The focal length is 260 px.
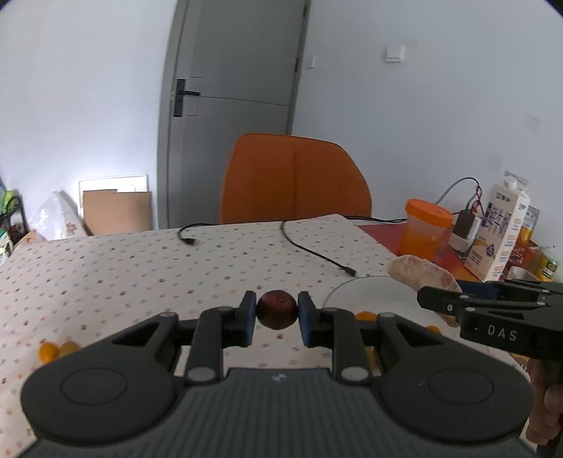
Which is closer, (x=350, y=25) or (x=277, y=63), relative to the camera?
(x=350, y=25)

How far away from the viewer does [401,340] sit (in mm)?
72

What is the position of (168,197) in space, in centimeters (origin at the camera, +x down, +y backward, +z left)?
(-24.4, -154.9, 70.0)

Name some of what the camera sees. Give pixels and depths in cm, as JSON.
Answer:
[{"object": "small dark red fruit", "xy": [276, 310], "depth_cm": 12.9}, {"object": "dotted cloth", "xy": [140, 267], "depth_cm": 32.9}]

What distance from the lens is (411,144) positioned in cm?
90.7

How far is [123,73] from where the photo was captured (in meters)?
1.097

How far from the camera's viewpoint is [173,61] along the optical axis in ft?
3.862

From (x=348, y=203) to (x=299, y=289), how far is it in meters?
0.510

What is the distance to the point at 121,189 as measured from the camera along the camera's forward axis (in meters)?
1.374

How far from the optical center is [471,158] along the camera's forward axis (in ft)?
2.234

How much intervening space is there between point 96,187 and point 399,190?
5.368 feet

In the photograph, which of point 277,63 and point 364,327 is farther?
point 277,63

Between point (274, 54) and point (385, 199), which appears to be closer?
point (385, 199)

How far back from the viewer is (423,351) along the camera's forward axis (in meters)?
0.063

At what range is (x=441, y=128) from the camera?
764 millimetres

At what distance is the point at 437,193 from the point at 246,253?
0.785 m

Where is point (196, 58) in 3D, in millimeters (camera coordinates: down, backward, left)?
(-1039, -1229, 488)

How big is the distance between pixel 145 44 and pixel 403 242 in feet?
5.336
